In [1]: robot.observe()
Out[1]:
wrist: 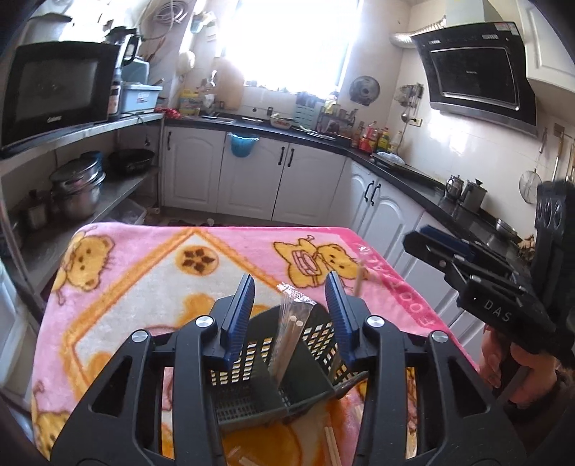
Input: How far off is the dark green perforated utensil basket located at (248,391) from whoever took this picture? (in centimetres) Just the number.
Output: 22.6
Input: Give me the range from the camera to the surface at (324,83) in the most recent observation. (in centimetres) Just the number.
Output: 171.3
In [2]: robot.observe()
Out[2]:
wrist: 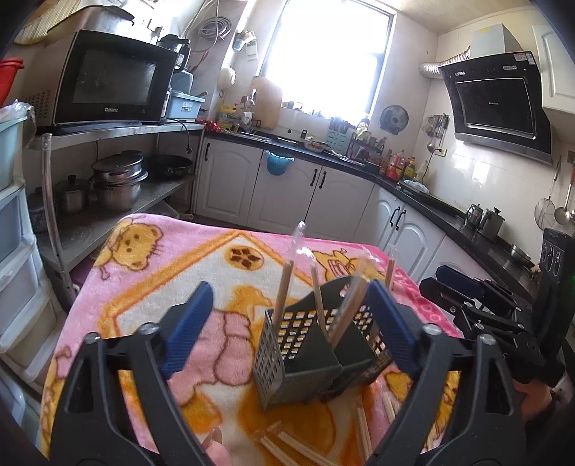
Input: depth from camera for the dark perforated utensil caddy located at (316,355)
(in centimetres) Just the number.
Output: 22.3
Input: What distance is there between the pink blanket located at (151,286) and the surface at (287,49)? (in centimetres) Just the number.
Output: 224.4
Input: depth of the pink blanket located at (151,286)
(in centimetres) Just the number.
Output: 32.2
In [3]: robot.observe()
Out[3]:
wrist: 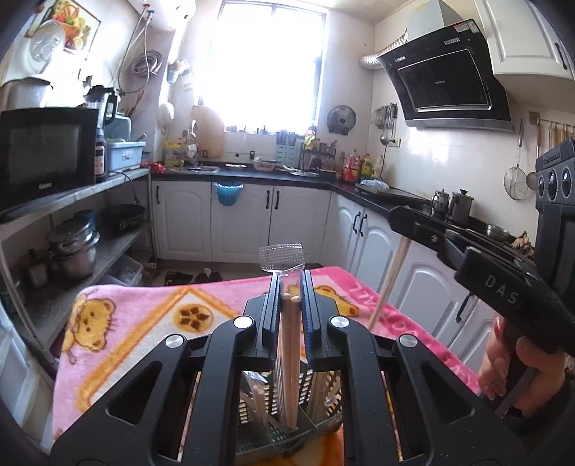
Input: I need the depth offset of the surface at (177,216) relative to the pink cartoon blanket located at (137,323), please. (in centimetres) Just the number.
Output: 102.3
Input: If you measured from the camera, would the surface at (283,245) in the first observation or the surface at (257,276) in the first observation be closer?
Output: surface at (257,276) in the first observation
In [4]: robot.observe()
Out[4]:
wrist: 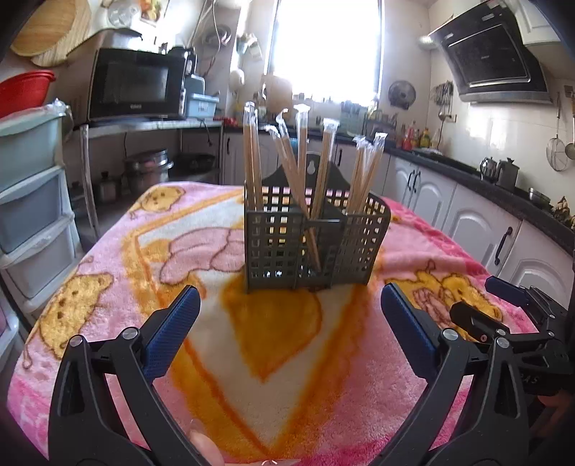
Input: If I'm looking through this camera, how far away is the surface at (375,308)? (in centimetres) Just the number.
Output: 25.6
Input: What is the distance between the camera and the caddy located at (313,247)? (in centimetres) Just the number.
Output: 26.1
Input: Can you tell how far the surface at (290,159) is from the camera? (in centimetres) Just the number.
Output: 24.4
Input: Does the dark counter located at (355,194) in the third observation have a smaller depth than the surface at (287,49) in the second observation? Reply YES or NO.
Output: YES
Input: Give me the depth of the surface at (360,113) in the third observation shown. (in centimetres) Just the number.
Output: 189.7
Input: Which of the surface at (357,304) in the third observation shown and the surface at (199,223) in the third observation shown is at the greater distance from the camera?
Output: surface at (199,223) in the third observation shown
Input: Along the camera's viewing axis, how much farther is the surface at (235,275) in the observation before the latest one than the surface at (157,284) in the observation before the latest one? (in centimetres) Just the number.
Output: 29.1
